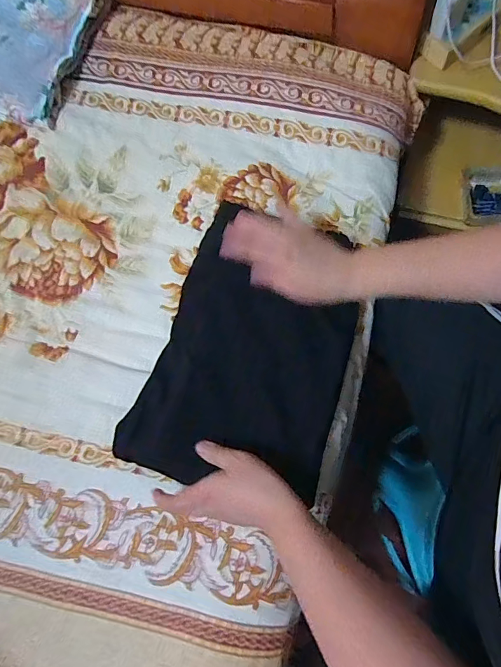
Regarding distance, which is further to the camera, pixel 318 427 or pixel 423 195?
pixel 423 195

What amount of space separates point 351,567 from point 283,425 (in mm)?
164

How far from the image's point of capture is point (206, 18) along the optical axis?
602 millimetres

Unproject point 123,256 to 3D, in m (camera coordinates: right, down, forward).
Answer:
(-0.161, -0.110, 0.574)

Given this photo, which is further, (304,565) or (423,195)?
(423,195)

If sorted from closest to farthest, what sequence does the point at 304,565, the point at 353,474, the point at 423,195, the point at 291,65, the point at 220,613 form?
the point at 304,565
the point at 220,613
the point at 291,65
the point at 423,195
the point at 353,474

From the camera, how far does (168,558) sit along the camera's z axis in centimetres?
49.6

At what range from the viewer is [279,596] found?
488mm

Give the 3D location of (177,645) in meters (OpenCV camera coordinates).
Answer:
(-0.066, 0.323, 0.484)

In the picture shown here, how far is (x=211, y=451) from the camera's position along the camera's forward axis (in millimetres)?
460

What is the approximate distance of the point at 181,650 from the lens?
0.48m

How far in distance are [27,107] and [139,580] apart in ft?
2.08

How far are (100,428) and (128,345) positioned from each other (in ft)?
0.34

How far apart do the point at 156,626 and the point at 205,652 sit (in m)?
0.06

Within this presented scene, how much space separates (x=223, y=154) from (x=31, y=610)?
58.4 centimetres

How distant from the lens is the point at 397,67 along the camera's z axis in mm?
546

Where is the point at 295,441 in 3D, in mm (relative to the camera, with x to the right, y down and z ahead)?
(60, 119, 484)

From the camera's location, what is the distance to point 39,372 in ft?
1.88

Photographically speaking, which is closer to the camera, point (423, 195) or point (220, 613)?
point (220, 613)

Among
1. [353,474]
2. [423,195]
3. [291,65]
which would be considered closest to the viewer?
[291,65]

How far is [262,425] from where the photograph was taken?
49.2 centimetres

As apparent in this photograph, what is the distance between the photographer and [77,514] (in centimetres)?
52.3

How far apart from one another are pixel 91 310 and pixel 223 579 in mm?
360
